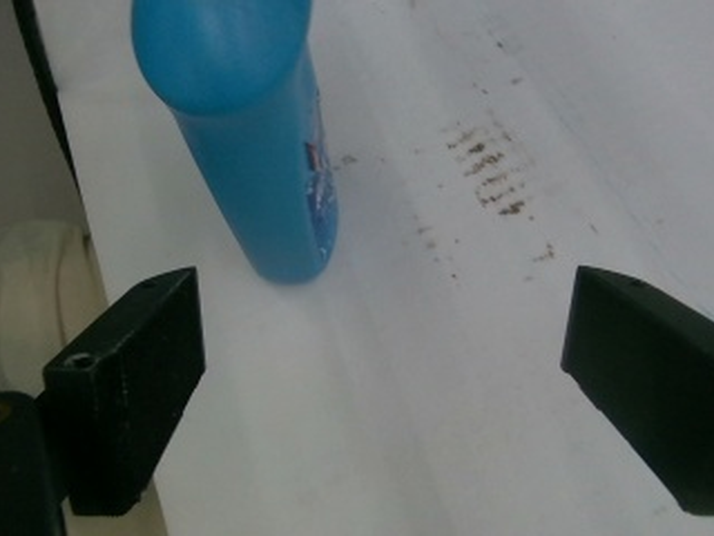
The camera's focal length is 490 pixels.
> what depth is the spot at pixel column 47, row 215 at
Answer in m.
0.97
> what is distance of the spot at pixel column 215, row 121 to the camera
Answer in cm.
14
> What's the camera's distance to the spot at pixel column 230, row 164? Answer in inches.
6
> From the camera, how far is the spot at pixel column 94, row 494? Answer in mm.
68
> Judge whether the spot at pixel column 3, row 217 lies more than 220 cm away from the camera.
nope
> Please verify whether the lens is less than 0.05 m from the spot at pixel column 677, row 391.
nope
